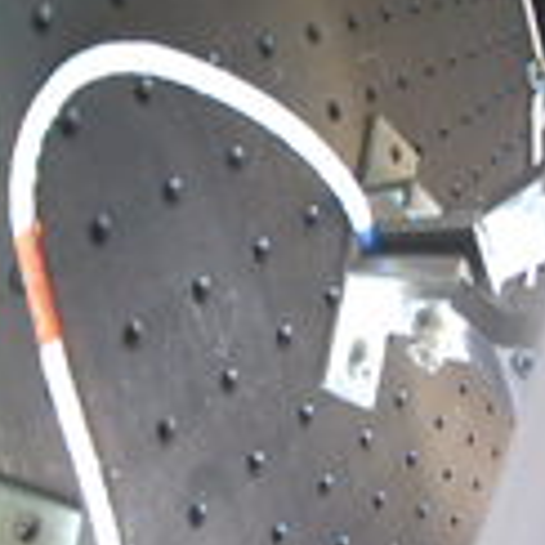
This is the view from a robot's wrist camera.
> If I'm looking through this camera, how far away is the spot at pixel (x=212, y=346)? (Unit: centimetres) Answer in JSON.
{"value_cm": 14.8}
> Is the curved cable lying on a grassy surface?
No, it isn't on grass.
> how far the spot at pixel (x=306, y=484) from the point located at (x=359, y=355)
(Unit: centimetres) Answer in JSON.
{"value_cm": 4.4}
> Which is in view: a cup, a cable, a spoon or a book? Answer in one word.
Cable
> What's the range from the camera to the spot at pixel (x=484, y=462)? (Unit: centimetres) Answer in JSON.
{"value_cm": 24.8}
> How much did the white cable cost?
The photo doesn't show what the white cable cost, so I can't tell.
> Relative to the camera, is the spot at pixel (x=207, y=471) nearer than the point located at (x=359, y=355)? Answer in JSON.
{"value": true}
